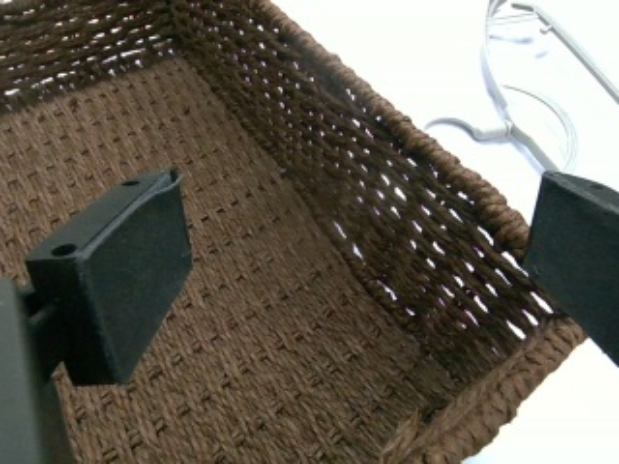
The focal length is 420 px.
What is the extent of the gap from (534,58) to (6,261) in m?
0.48

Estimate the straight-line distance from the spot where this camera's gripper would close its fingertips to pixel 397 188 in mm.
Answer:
91

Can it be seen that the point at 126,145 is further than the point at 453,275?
Yes

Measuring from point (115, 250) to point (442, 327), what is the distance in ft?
0.58

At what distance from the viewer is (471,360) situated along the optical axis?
0.20 m

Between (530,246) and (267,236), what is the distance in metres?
0.20

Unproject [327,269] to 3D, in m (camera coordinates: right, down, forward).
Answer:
(0.012, 0.023, 0.261)

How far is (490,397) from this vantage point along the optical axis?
0.369 ft

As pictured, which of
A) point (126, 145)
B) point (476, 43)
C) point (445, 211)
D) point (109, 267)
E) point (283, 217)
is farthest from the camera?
point (476, 43)

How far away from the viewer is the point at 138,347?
0.08 metres

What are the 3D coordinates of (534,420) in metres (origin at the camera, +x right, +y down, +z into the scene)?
(0.120, 0.101, 0.216)

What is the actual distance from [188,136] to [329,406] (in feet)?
0.72

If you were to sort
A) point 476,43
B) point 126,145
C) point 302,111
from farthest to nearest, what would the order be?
point 476,43 → point 126,145 → point 302,111

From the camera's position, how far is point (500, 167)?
1.057ft

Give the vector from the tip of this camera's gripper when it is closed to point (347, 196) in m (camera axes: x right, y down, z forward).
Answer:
(0.011, -0.016, 0.132)

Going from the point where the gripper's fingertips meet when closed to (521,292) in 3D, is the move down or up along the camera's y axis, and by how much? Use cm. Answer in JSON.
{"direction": "down", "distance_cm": 2.7}

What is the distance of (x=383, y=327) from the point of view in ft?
0.79

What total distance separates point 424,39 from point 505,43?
0.288ft

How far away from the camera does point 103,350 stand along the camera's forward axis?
0.233 ft

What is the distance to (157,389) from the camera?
0.719 feet

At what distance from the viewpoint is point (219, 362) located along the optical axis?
228 mm

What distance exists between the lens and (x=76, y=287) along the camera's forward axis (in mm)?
67

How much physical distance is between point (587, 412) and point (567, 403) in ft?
0.04

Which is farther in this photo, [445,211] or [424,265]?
[424,265]

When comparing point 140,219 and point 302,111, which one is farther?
point 302,111

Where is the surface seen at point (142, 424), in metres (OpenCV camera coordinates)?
(-0.082, 0.094, 0.210)

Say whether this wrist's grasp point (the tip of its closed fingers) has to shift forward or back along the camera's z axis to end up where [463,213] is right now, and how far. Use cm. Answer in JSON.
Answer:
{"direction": "forward", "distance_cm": 5.2}
